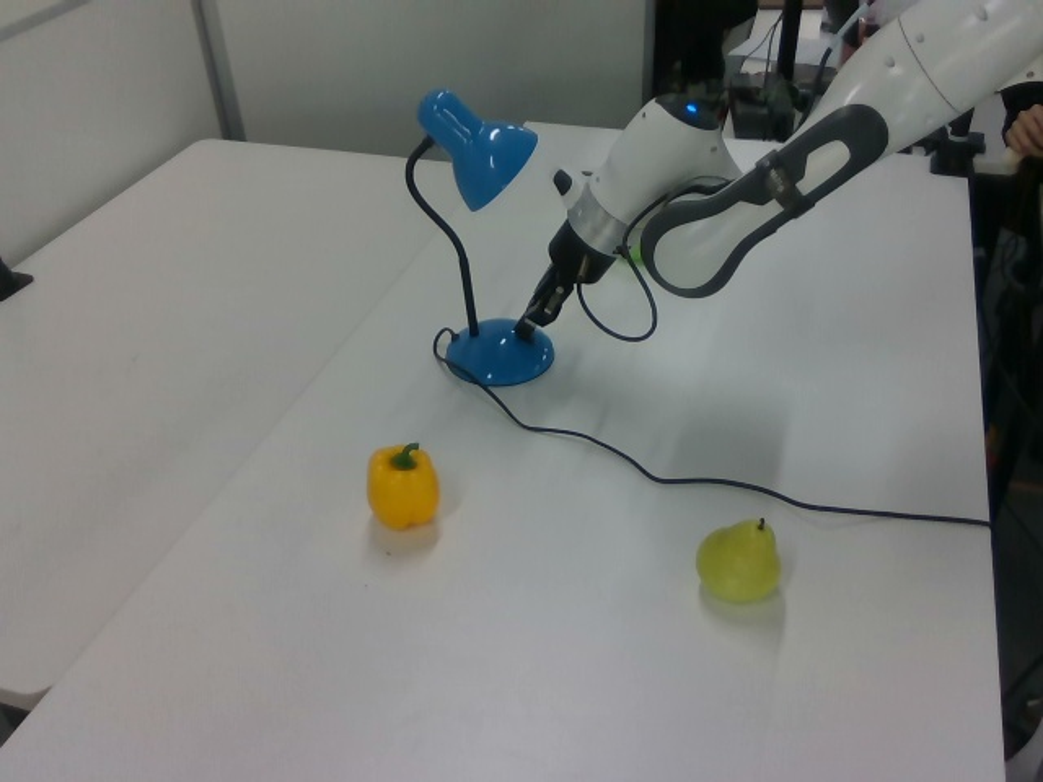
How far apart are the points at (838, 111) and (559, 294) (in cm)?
38.2
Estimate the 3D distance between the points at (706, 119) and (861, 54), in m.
0.165
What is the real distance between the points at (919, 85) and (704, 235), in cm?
22.9
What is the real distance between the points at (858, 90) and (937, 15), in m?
0.088
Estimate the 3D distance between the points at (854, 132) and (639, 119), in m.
0.230
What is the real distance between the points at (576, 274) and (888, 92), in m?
0.389
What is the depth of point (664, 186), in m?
1.047
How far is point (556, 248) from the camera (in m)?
1.143
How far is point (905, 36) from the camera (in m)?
0.902
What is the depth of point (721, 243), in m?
0.965
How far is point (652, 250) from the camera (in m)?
0.996
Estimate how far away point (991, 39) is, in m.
0.852
